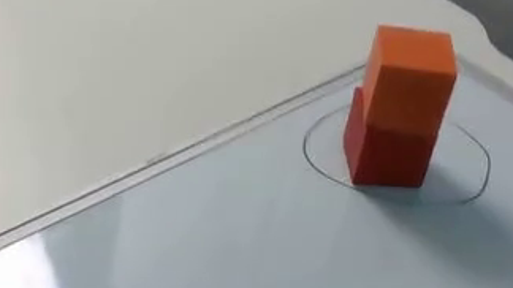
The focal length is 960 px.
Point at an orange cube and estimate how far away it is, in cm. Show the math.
Position in the image: (414, 64)
Edge pixels: (402, 132), (416, 30)
Size in the image = sqrt((416 - 402)^2 + (132 - 30)^2) = 103 px
True size ≈ 6.7 cm
Depth = focal length * true size / size in the image = 960 * 6.7 / 103 = 62.4 cm
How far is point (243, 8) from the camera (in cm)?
84.9
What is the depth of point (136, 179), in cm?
66.1
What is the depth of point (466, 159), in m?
0.711
